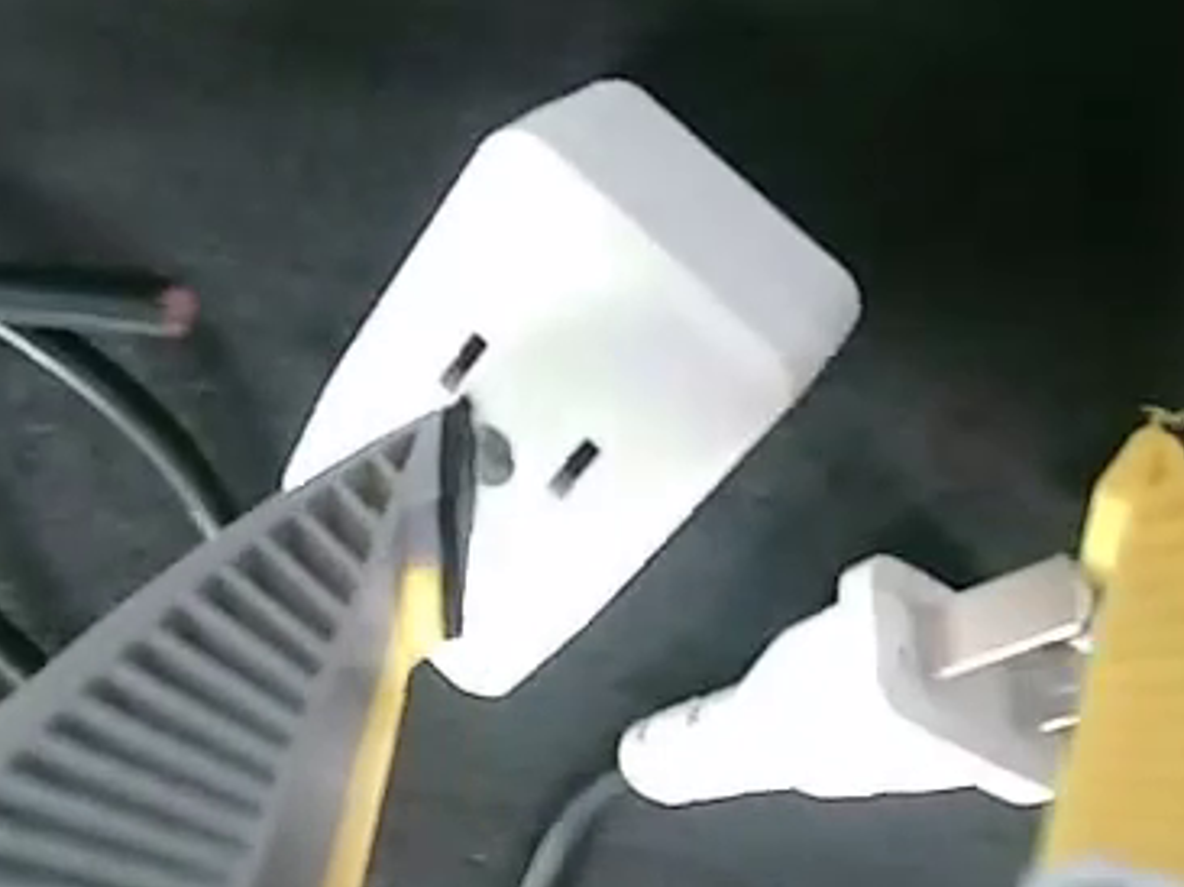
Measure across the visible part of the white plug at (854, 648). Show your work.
True size ≈ 1.9 cm
Opposite edges: (854, 568), (854, 794)
Size in pixels = 794 − 568 = 226 px
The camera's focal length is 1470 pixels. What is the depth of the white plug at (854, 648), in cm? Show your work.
Depth = focal length × true size ÷ size in pixels = 1470 × 1.9 ÷ 226 = 12.4 cm
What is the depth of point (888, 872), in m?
0.140
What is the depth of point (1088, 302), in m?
0.116
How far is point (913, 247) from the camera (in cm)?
11.9
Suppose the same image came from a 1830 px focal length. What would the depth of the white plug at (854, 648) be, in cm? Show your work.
Depth = focal length × true size ÷ size in pixels = 1830 × 1.9 ÷ 226 = 15.4 cm
